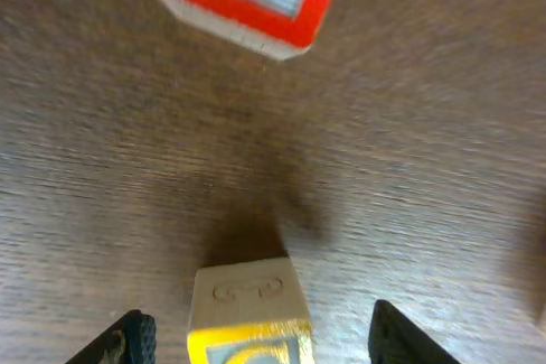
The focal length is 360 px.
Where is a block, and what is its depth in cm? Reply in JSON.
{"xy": [250, 344], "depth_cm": 8.6}
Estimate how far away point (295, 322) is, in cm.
8.5
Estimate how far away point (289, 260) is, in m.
0.109
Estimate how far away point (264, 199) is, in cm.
10.9
